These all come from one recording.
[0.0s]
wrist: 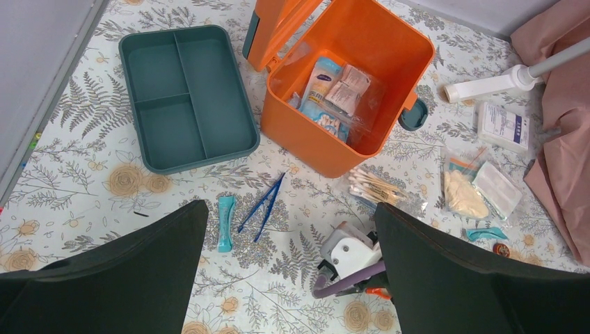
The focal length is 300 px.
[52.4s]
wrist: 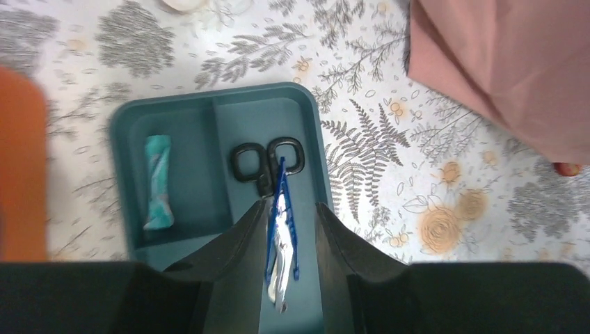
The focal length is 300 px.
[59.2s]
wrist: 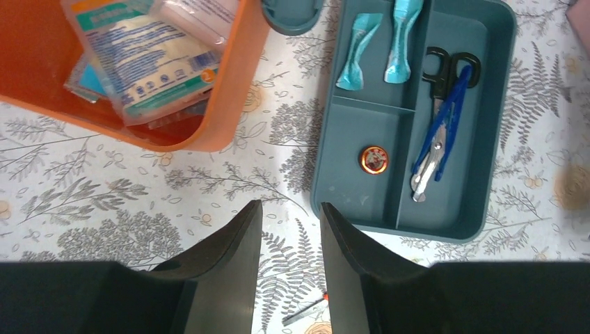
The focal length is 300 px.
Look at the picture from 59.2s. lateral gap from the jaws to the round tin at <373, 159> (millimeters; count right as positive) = +72
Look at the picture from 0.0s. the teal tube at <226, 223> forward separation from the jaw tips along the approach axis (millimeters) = 124
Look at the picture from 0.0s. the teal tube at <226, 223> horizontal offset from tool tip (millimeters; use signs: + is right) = -93
